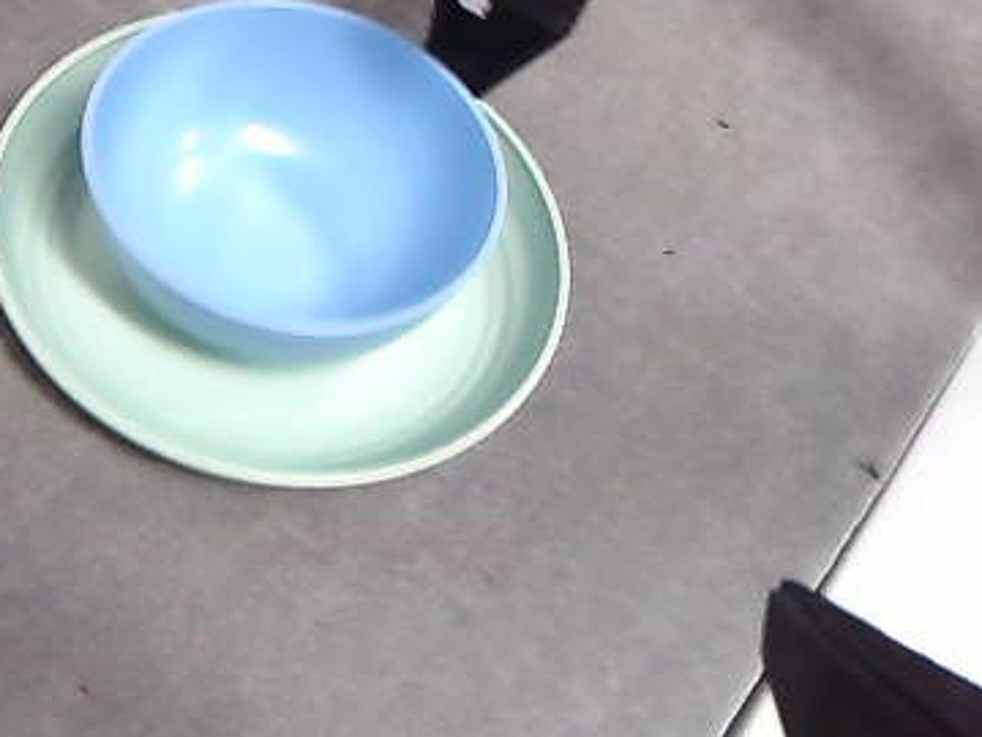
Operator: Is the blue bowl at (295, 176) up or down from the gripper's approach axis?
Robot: down
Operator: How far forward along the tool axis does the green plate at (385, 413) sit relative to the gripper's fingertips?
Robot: 268 mm
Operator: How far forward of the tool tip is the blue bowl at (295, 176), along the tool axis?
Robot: 341 mm
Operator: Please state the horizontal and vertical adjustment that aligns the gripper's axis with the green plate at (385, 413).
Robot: right 23 mm; down 99 mm
